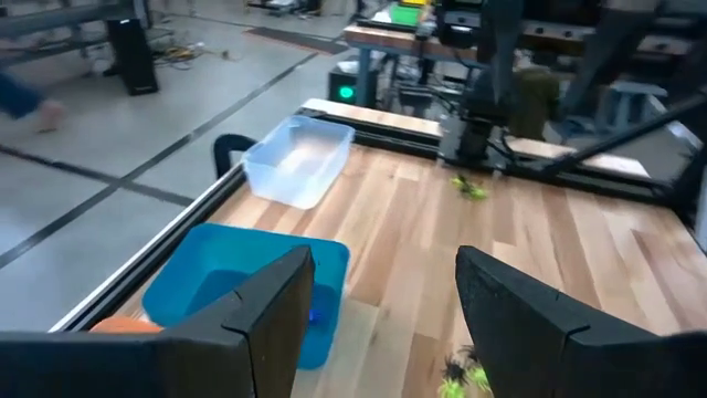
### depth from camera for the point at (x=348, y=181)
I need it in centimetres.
I'd say 63.1 cm.

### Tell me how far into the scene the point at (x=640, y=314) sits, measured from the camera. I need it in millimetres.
Estimated at 442 mm.

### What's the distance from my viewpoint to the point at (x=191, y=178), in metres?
2.106 m from the camera.

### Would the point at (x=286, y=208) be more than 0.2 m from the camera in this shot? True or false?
true

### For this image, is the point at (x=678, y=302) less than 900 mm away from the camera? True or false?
true

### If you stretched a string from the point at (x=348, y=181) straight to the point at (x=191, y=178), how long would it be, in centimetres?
Approximately 176.1 cm.

